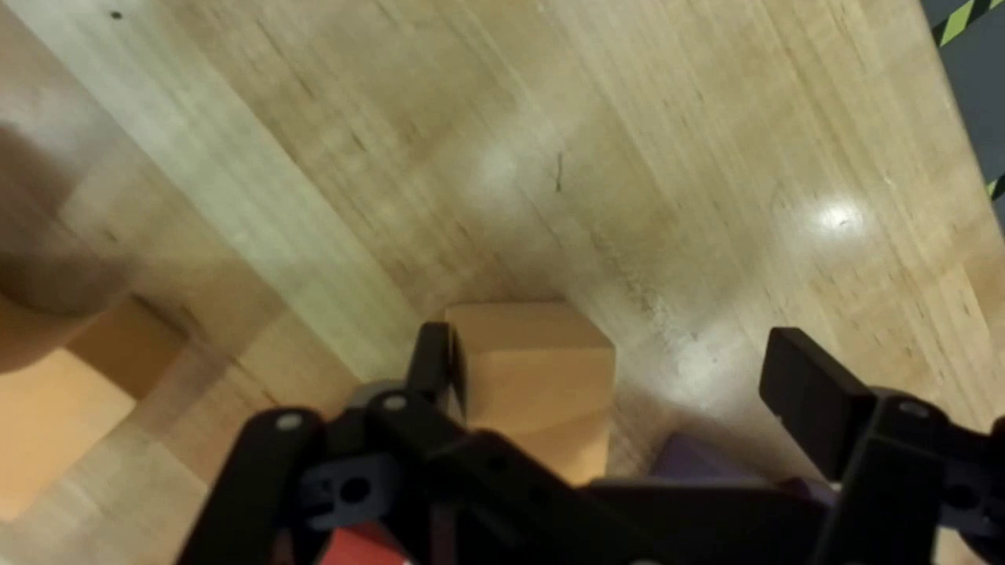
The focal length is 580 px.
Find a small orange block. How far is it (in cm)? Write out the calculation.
Position in the image: (539, 392)
Edge pixels: (467, 394), (611, 392)
Span in pixels = √((611 − 467)² + (394 − 392)²) = 144 px
Actual span ≈ 3.6 cm
Distance = focal length × actual span / span in pixels = 580 × 3.6 / 144 = 14.5 cm
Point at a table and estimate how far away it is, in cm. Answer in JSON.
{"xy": [470, 172], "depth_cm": 15.8}
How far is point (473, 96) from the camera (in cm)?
15.3
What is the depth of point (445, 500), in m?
0.091
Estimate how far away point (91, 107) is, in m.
0.136
